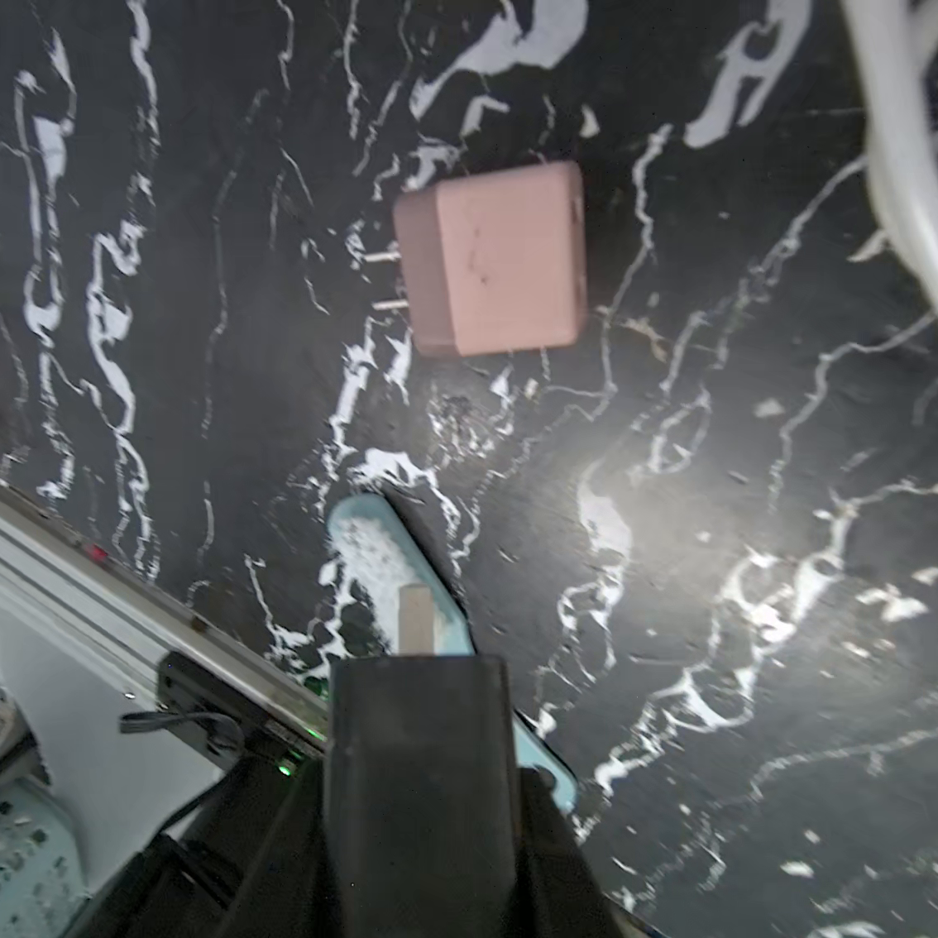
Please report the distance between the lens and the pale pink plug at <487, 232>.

13.8cm

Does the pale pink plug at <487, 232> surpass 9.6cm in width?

No

